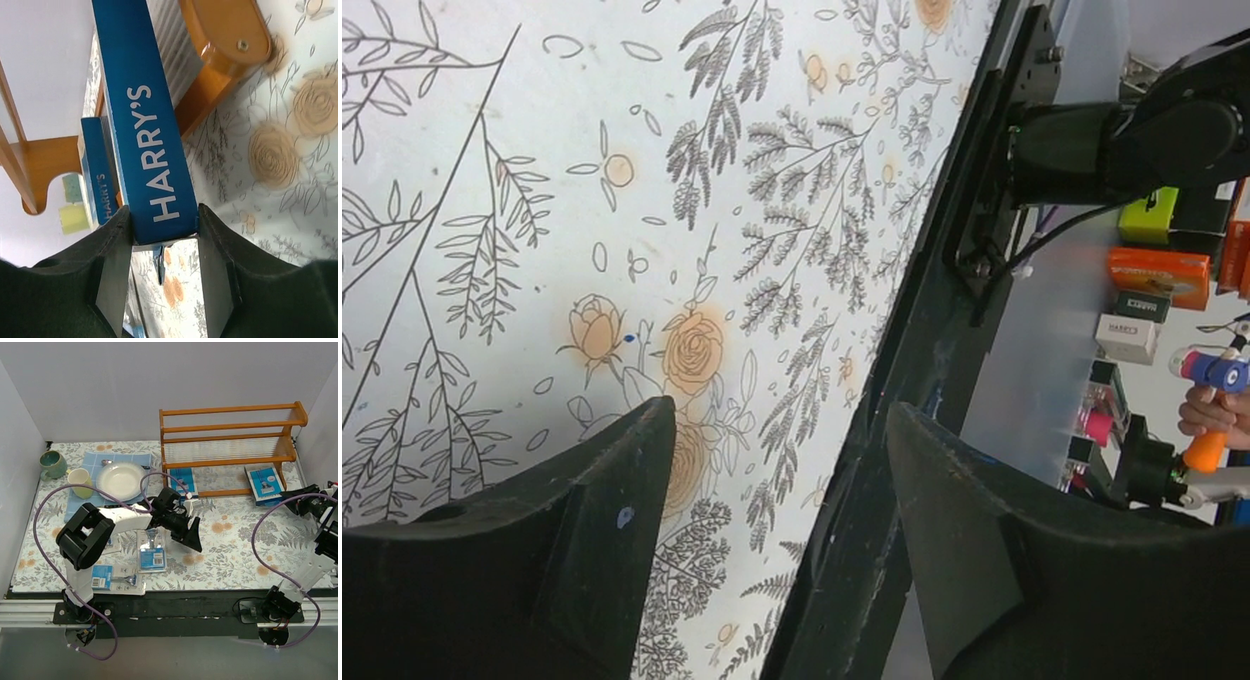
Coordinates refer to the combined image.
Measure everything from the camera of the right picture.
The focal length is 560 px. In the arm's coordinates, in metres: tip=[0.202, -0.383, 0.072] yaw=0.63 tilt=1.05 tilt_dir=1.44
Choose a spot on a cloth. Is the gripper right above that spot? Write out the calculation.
Cloth: at (782, 424)
Going straight down, the gripper lands at: (656, 378)
Offset right in the image ≈ 0.064 m
Offset up in the image ≈ -0.032 m
Image right, in the arm's axes = (cos(yaw), sin(yaw)) = (cos(0.63), sin(0.63)) = (0.808, 0.589)
Image up, in the arm's axes = (-sin(yaw), cos(yaw)) = (-0.589, 0.808)
Move = offset right × image right + offset up × image up = 0.064 × (0.808, 0.589) + (-0.032) × (-0.589, 0.808) = (0.071, 0.012) m
Target = tip + move = (0.202, -0.383) + (0.071, 0.012) = (0.273, -0.371) m
Length of the move = √(0.071² + 0.012²) = 0.072 m
Lined up (within 0.02 m)? 0.072 ≥ 0.02, so no
